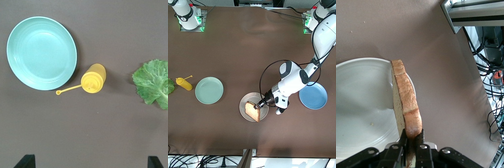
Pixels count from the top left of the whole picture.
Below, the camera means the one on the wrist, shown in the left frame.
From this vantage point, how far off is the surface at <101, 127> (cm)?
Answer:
58.2 cm
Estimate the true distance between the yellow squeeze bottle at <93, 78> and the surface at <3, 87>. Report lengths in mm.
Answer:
340 mm
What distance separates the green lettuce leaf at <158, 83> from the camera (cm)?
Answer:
49.8 cm
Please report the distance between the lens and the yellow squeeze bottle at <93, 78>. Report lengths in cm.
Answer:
40.3 cm
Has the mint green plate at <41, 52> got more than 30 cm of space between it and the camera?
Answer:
yes
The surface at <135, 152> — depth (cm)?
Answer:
57.9 cm
